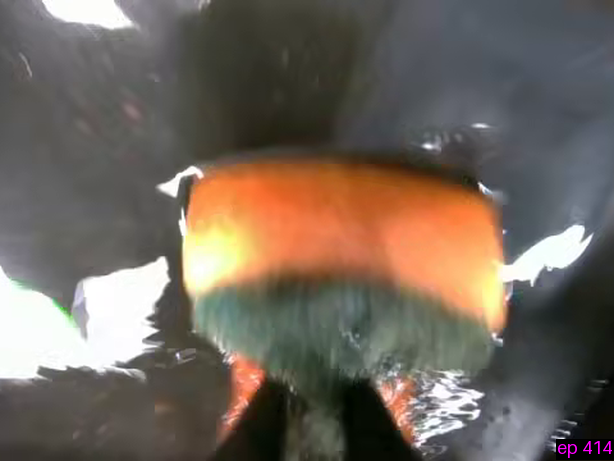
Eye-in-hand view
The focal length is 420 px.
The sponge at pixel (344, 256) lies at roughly 0.078 metres from the camera.
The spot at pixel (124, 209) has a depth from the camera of 0.083 metres.
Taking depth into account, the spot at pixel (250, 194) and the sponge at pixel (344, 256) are 0.021 metres apart.
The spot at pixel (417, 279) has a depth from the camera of 0.080 metres.
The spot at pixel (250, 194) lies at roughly 0.079 metres from the camera.
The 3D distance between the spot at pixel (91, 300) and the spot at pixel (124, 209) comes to 0.022 metres.
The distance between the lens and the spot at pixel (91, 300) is 0.089 metres.
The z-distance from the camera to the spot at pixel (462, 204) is 0.084 metres.
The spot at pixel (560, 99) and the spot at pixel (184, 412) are 0.113 metres apart.
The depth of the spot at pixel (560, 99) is 0.086 metres.
